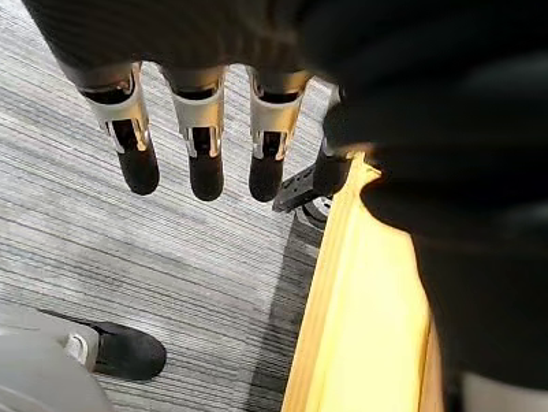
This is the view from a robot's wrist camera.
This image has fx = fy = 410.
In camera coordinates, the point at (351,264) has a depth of 0.48 m.
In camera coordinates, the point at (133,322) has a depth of 0.51 m.
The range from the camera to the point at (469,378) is 0.06 m.
